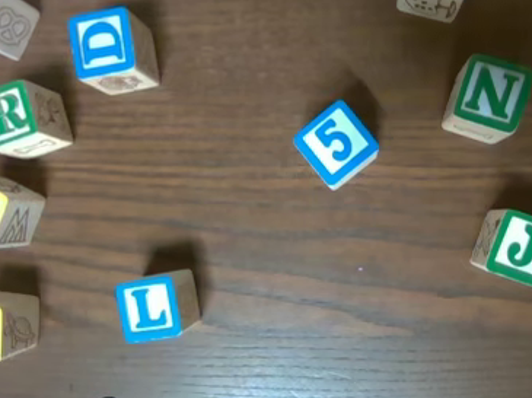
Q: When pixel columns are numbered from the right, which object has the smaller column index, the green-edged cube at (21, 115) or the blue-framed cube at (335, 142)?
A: the blue-framed cube
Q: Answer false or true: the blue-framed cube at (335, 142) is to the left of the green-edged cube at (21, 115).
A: false
